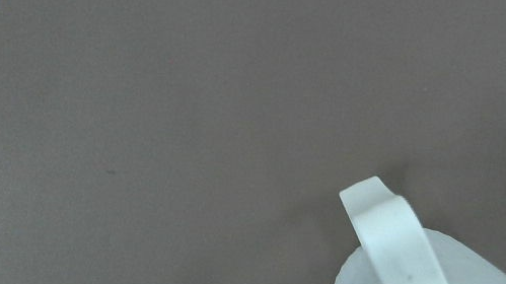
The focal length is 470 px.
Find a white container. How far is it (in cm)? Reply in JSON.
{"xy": [410, 276], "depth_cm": 14.6}
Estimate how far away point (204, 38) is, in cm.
21.9
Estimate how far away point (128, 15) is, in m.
0.218
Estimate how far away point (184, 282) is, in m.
0.221
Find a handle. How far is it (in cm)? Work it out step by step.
Position in the image: (387, 227)
Edges: (366, 252), (421, 226)
Span in the image = √((421 − 366)² + (252 − 226)²) = 61 px
Actual span ≈ 1.9 cm
Depth = focal length × actual span ÷ span in the image = 470 × 1.9 ÷ 61 = 14.6 cm
